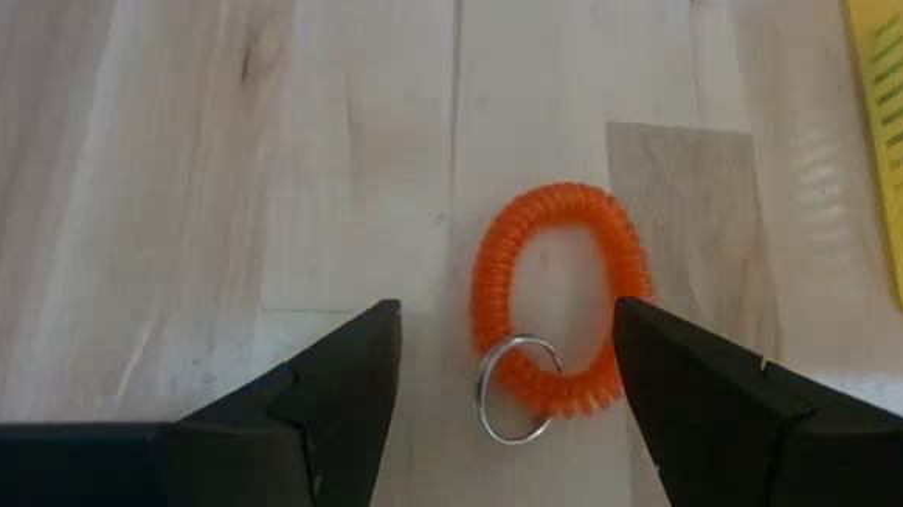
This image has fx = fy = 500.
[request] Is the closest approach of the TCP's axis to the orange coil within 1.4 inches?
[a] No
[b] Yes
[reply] b
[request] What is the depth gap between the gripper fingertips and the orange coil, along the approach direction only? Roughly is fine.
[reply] 1 inch.
